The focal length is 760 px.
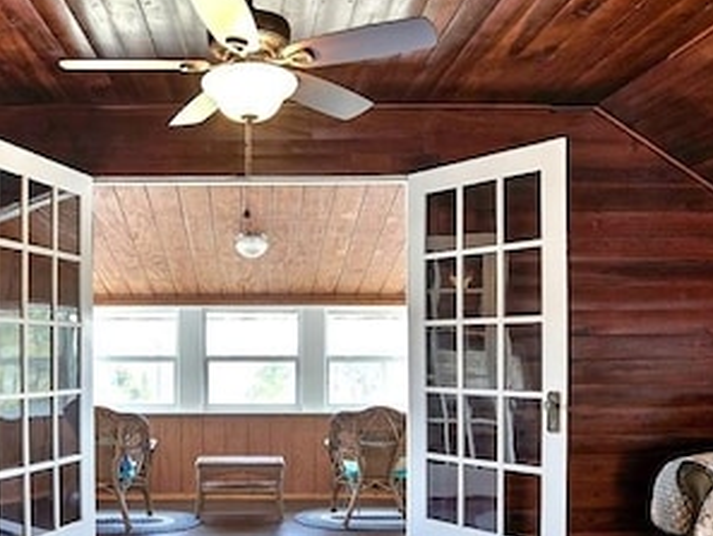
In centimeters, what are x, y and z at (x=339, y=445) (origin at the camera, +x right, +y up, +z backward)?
(-13, -128, -536)

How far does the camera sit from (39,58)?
3372 mm

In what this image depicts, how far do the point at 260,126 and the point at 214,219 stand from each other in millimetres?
1950

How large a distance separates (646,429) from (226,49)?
310 cm

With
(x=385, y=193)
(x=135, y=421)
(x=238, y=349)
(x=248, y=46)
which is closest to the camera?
(x=248, y=46)

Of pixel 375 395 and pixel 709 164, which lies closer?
pixel 709 164

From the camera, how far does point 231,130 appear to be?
410 centimetres

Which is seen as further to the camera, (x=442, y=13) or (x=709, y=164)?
(x=709, y=164)

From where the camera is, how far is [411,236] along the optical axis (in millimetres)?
4216

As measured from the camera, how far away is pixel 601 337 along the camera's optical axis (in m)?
4.24

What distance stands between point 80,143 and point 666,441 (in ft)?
11.5

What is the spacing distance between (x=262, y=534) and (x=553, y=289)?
2512 millimetres

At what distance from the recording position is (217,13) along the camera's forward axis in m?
2.14

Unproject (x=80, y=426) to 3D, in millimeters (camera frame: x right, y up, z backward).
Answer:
(-1483, -846, -3826)

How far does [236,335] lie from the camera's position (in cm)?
693

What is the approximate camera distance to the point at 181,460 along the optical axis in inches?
253

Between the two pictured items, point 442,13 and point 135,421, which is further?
point 135,421

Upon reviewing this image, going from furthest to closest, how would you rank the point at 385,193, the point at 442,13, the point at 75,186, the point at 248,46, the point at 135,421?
1. the point at 385,193
2. the point at 135,421
3. the point at 75,186
4. the point at 442,13
5. the point at 248,46

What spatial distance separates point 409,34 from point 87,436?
8.79 ft

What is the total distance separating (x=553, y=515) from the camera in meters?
3.54

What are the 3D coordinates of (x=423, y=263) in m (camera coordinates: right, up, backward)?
(0.34, 0.01, -4.18)

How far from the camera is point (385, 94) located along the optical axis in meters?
4.09

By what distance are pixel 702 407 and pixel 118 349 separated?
4.75 m
